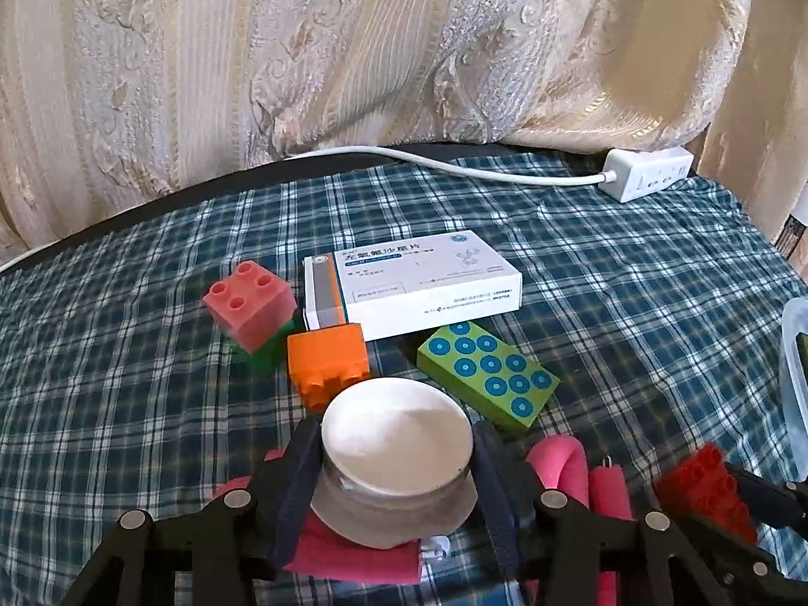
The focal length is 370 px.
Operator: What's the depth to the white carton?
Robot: 16.0cm
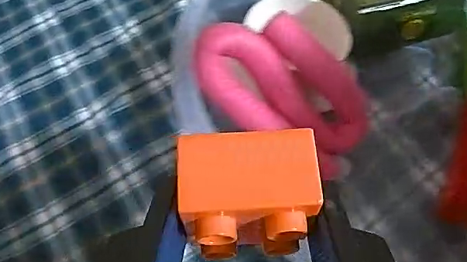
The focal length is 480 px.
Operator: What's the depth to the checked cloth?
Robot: 20.8cm
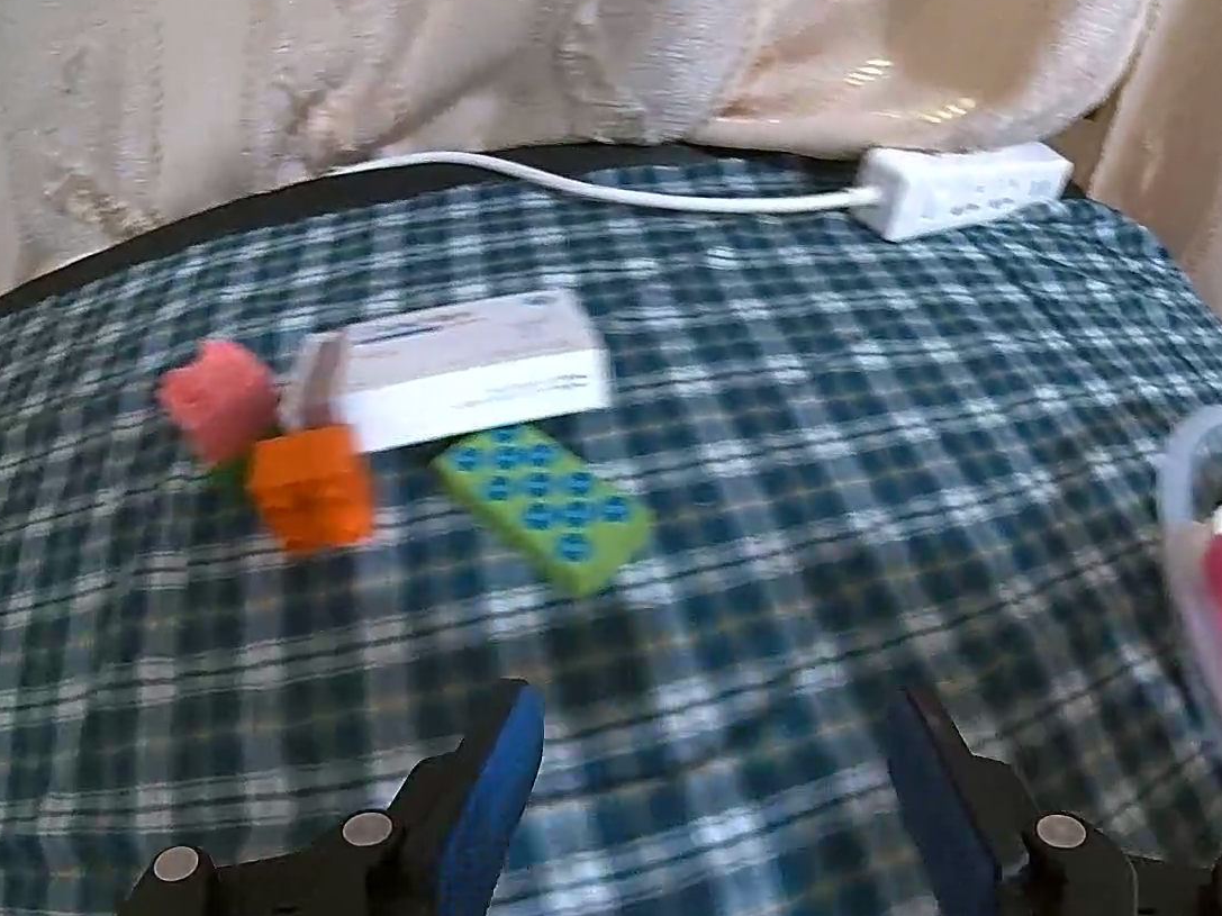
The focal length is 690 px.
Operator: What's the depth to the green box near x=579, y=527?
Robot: 18.6cm
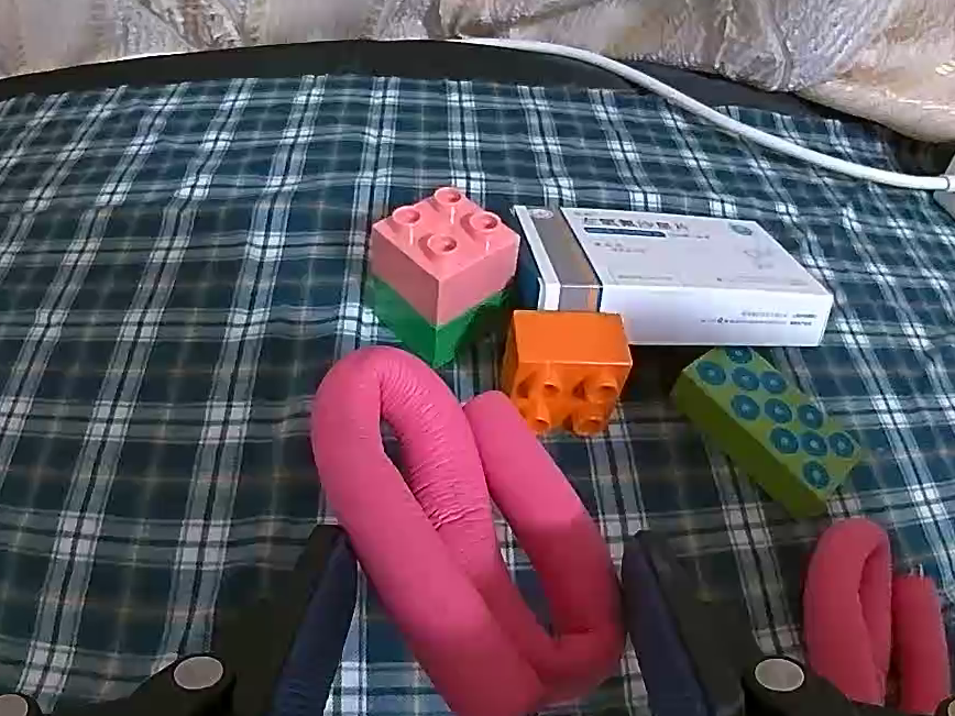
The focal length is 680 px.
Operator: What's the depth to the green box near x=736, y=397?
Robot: 19.4cm
